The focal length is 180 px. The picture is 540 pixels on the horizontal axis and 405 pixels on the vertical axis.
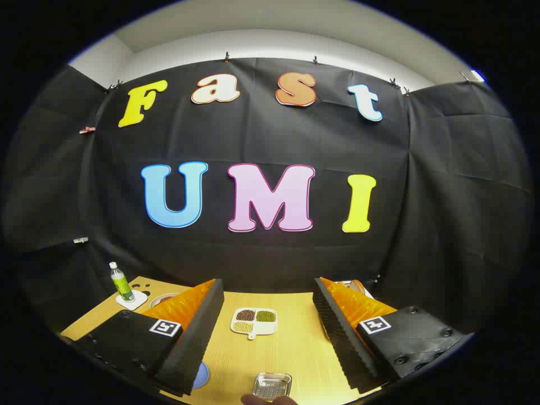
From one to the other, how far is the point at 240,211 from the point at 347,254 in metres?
0.558

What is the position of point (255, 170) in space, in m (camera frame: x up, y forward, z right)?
(0.149, 0.741, -0.061)

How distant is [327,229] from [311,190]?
0.212m

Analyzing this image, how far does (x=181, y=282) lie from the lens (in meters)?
0.763

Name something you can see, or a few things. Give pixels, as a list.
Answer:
- wooden table (293,349)

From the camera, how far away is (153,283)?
70.7 cm

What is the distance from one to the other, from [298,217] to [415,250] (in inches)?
28.02

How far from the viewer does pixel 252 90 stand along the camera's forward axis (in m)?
0.715

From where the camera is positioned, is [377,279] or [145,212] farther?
[377,279]

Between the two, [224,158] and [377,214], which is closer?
[224,158]

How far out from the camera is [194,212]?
73.8 centimetres

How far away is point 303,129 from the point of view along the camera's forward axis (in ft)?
2.456

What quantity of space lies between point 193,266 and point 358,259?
0.806 m

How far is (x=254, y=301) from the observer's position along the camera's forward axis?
0.663 metres

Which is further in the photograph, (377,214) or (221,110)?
(377,214)

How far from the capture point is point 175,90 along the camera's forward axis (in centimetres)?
68.7

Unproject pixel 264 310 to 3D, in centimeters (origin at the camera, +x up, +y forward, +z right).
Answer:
(-45.9, 57.7, -2.2)

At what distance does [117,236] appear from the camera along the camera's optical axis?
2.376ft
